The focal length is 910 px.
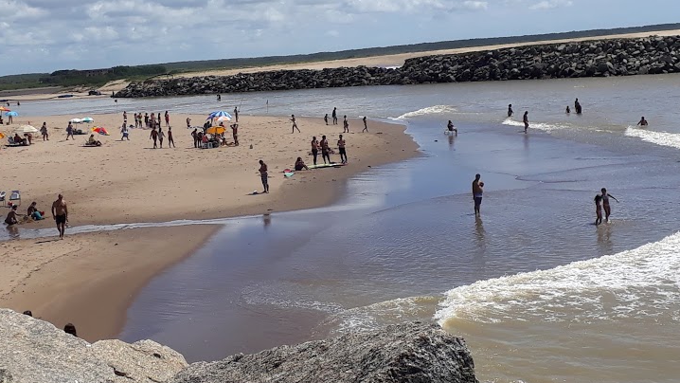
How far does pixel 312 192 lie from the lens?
32087 millimetres

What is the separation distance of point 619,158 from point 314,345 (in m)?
32.5

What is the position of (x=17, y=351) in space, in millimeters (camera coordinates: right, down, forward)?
(-2468, 1215, 6932)

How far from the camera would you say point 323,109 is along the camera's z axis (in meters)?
77.8

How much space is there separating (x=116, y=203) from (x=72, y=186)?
5.26 m

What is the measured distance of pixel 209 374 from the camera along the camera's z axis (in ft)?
21.8

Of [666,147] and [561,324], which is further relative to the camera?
[666,147]

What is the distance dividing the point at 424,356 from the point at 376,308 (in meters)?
11.4

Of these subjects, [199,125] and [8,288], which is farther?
[199,125]

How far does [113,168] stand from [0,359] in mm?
34722

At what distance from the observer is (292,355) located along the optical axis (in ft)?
20.6

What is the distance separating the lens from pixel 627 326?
1477cm

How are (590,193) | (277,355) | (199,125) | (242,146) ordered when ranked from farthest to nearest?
(199,125), (242,146), (590,193), (277,355)

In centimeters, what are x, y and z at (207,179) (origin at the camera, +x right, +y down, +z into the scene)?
(-530, -49, 3612)

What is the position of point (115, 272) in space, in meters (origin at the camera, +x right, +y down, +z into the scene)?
(-5.14, 1.83, 20.65)

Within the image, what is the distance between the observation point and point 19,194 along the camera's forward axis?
31188 millimetres

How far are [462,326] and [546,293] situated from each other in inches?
114

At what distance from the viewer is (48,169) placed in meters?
40.9

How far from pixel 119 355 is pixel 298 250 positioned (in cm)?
1353

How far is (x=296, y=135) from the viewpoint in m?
53.1

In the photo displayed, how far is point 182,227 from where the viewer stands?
86.0 feet

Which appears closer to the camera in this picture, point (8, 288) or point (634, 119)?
point (8, 288)

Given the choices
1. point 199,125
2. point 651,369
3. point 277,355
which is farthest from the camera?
point 199,125
